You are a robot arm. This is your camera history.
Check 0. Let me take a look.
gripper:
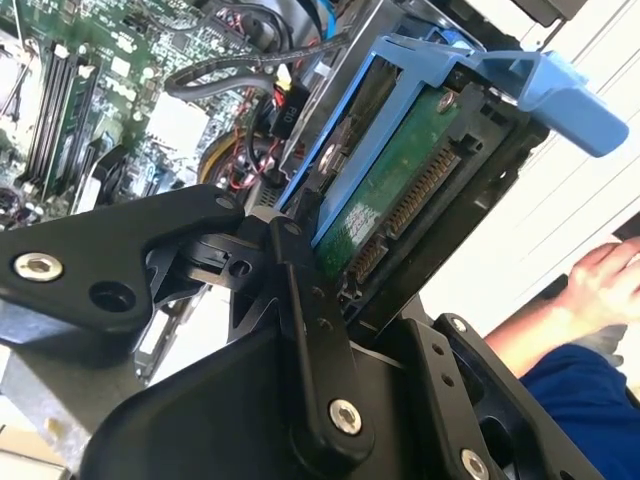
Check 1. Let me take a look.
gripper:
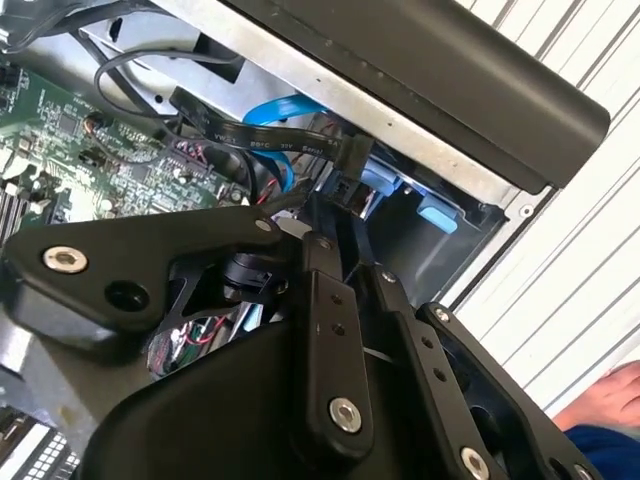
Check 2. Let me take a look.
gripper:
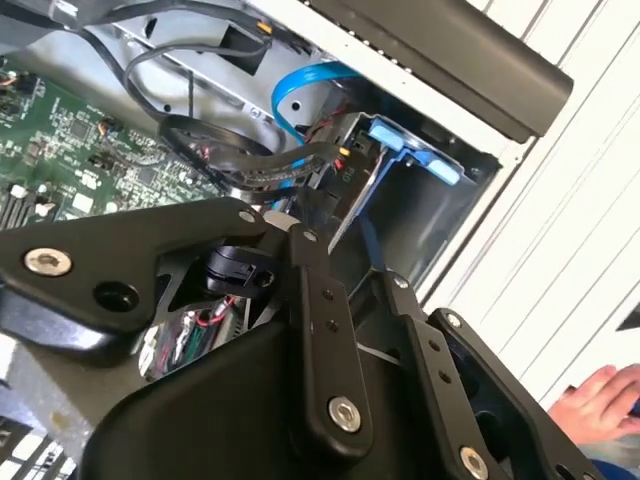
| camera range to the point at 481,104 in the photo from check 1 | 133 mm. |
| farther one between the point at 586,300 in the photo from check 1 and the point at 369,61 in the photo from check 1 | The point at 586,300 in the photo from check 1. |
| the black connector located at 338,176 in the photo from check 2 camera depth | 194 mm. |
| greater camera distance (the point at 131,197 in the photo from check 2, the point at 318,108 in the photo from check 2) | The point at 131,197 in the photo from check 2. |
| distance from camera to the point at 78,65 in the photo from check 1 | 282 mm. |
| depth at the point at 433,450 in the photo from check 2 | 68 mm. |
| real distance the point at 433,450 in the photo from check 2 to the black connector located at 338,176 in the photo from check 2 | 143 mm. |
